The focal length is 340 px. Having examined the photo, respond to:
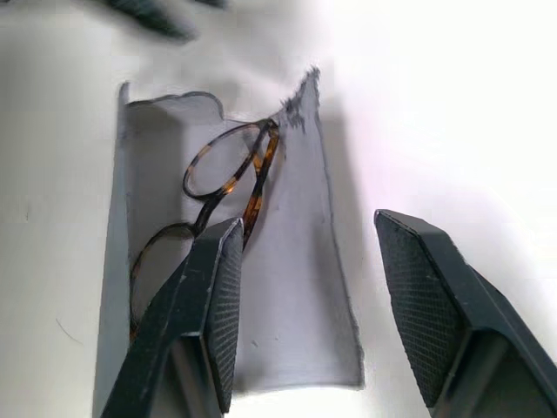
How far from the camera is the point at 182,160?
0.20 meters

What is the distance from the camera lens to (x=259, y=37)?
243 mm

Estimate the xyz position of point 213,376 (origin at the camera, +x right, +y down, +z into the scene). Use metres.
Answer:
(-0.012, 0.032, 0.064)

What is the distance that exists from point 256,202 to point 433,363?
0.13 metres

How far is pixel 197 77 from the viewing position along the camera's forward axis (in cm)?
22.3

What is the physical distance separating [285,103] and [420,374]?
180 mm

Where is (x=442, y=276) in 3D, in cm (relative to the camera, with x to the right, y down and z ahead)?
(3.2, 1.3, 6.5)

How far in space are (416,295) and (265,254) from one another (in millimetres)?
110

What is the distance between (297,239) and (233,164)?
0.06 metres

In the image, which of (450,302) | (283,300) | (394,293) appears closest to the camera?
(450,302)

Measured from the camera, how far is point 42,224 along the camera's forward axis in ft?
0.58

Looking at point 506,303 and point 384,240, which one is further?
point 384,240

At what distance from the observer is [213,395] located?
0.07 metres

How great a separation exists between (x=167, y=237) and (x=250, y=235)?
0.142 feet

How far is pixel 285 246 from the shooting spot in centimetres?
18.0

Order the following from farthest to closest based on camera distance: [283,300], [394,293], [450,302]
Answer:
[283,300] > [394,293] > [450,302]

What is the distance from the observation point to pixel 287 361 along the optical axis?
0.15 m

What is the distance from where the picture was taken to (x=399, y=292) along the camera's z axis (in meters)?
0.09

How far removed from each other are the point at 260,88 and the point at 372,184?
9.6cm

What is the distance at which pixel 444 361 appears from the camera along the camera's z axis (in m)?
0.06

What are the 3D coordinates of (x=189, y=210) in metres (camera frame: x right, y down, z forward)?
(-0.046, 0.001, 0.186)

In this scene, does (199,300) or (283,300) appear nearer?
(199,300)

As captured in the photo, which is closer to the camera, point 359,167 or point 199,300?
point 199,300
